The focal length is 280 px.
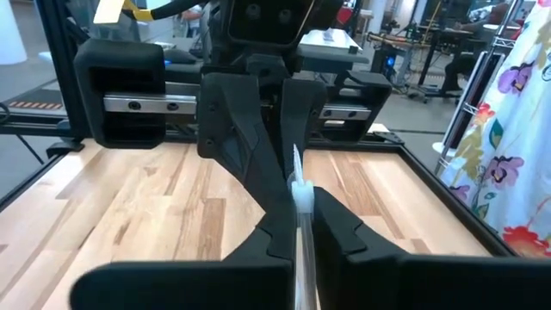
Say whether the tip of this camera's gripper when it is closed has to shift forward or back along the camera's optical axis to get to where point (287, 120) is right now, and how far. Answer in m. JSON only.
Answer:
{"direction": "forward", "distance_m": 0.046}

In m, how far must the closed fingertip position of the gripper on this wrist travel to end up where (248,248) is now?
0.050

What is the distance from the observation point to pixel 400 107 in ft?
12.382

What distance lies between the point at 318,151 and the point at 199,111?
52.2 cm

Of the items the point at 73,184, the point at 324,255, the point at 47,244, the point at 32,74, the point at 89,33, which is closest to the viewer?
the point at 324,255

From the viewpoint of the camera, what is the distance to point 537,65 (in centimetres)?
111.5

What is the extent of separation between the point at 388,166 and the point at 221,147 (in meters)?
0.543

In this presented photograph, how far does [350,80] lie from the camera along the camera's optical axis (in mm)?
189

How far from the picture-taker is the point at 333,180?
1.838 ft

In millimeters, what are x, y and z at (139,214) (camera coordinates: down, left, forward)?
(90, 203, 424)

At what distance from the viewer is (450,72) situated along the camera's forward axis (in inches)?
151.82

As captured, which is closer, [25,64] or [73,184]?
[73,184]

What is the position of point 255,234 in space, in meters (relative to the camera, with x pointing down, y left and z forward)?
(0.019, 0.004, 0.069)

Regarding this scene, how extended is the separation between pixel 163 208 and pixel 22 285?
17.8 centimetres

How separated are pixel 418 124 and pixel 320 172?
317.4 centimetres

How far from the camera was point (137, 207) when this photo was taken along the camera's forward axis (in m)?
0.436

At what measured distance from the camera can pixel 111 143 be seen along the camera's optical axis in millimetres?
167

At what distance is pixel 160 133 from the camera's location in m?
0.183

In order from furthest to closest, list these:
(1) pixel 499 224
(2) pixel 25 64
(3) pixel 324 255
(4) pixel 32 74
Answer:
(2) pixel 25 64 → (4) pixel 32 74 → (1) pixel 499 224 → (3) pixel 324 255

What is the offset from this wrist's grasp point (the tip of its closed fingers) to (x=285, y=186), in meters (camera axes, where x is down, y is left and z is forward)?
(-0.004, 0.005, 0.022)

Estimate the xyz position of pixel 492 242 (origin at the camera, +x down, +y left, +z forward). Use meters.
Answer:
(0.133, -0.335, 0.426)

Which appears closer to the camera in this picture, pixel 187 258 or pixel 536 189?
pixel 187 258

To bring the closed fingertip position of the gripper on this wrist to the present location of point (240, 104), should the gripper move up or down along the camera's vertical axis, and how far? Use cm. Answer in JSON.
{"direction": "up", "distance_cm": 4.5}

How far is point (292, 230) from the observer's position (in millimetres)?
71

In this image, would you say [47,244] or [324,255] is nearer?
[324,255]

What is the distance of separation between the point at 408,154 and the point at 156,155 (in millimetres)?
564

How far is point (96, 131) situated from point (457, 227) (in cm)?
53.2
